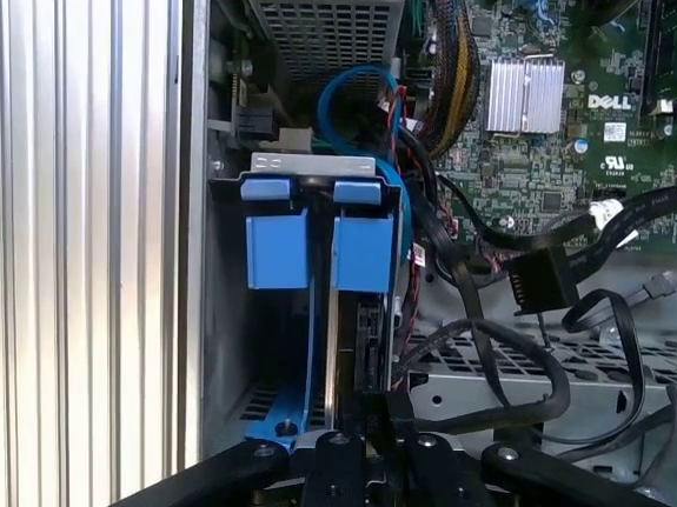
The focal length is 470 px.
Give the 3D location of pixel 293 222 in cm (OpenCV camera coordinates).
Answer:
(-1.6, -1.1, 16.6)

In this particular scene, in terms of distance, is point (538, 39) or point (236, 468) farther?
point (538, 39)

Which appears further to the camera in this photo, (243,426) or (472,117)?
(472,117)

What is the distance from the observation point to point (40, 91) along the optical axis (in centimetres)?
32.9

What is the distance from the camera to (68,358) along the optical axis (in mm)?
339

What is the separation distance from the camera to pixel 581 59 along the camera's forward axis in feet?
0.946

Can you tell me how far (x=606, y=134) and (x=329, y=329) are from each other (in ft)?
0.755

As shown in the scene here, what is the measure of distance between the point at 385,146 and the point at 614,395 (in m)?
0.164

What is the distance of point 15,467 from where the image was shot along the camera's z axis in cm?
34.5

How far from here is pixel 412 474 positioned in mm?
100

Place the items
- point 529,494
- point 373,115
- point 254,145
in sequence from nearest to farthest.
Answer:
point 529,494
point 254,145
point 373,115

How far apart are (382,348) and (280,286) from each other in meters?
0.045

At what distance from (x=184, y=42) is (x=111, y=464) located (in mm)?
321

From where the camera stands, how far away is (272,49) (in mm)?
195

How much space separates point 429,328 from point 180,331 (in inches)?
7.69

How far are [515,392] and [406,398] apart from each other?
101 millimetres

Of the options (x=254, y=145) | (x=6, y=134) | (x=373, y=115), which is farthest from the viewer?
(x=6, y=134)

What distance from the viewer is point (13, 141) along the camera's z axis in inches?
13.04

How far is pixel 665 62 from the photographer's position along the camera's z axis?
27.3cm

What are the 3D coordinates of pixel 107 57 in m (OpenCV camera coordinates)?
(-0.162, -0.138, 0.326)

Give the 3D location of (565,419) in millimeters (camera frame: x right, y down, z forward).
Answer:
(110, 81, 222)

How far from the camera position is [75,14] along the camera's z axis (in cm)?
32.5
